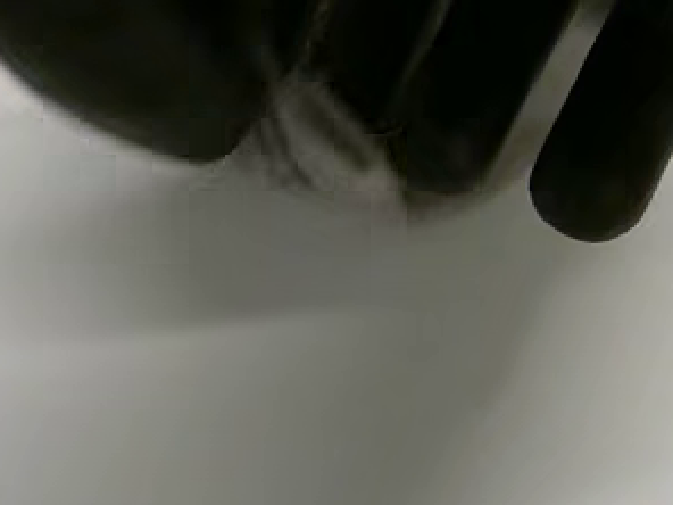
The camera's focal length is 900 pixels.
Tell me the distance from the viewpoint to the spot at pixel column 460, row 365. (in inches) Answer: 7.3 in
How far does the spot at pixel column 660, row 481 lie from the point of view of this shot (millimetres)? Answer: 180 mm
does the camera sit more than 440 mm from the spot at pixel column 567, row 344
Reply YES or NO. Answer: NO
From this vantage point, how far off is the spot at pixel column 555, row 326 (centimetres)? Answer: 19.1 cm
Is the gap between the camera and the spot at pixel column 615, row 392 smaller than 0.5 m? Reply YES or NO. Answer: YES
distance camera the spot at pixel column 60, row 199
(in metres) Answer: 0.187 m
